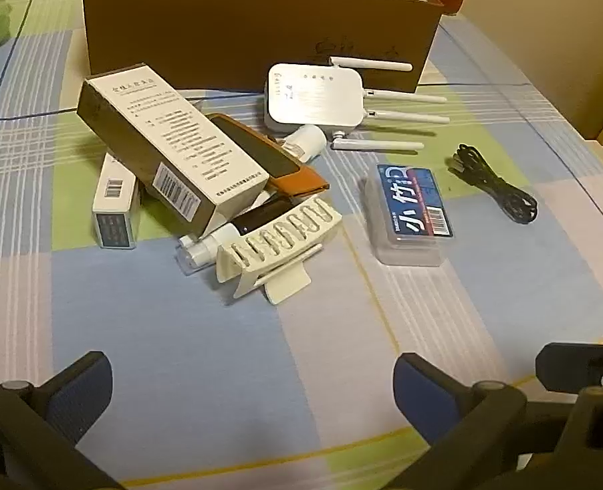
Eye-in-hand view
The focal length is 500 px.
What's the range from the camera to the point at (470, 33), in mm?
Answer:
680 millimeters.
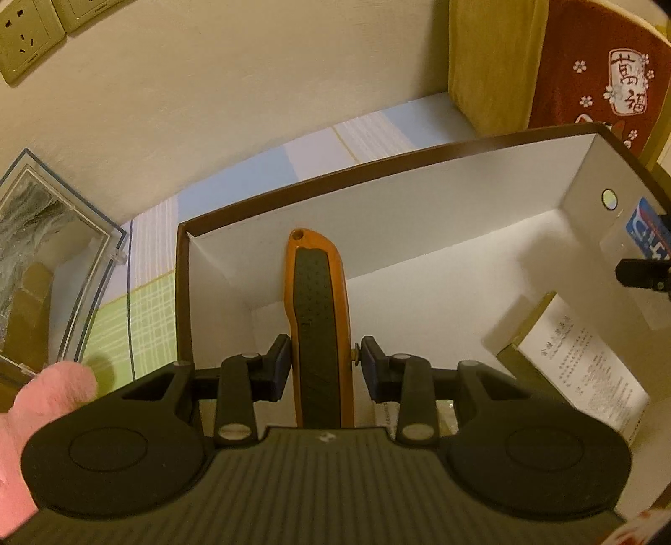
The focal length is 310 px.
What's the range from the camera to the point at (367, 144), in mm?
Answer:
356 millimeters.
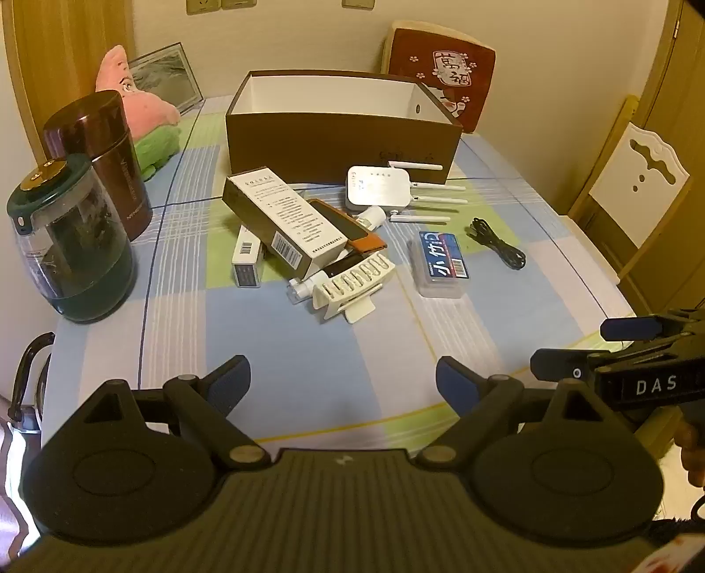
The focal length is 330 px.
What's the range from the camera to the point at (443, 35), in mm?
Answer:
517 millimeters.
